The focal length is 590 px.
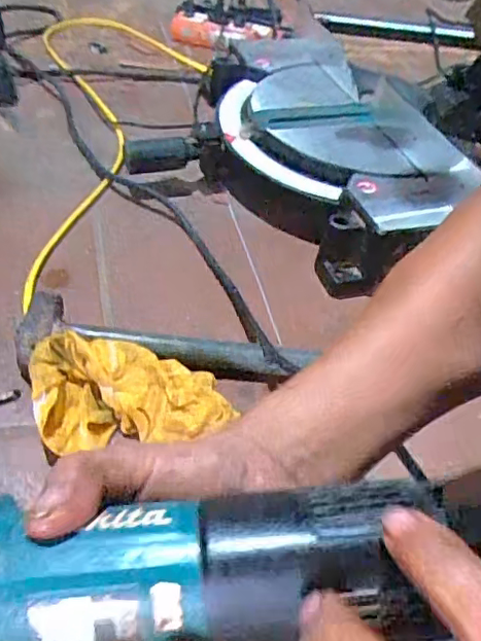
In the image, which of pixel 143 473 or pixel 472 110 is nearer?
pixel 143 473

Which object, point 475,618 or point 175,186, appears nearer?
point 475,618

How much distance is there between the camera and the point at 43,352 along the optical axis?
476 mm

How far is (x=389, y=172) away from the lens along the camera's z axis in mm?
691

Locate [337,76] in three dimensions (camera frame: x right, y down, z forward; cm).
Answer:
(12.7, -32.3, 82.1)

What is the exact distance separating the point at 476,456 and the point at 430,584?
0.366 meters

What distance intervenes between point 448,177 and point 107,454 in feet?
1.818

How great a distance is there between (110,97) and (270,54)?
0.834ft

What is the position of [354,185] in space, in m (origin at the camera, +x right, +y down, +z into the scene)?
(0.123, -0.145, 0.662)

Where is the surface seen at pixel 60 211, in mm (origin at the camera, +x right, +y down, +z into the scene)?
(-237, -142, 776)

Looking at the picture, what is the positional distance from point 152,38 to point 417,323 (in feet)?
2.895

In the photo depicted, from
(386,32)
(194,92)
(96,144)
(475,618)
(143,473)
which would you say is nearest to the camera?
(475,618)

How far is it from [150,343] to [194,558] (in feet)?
1.051

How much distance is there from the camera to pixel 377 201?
0.660 meters

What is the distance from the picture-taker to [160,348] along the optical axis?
1.727ft

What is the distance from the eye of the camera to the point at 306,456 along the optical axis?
0.293m

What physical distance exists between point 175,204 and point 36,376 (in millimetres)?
314

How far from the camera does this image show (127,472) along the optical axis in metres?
0.247

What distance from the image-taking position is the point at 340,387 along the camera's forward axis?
1.037 ft

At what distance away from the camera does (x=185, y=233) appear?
2.236 ft

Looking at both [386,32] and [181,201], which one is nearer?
[181,201]

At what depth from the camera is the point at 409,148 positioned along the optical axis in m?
0.721

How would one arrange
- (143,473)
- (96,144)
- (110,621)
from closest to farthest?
(110,621), (143,473), (96,144)
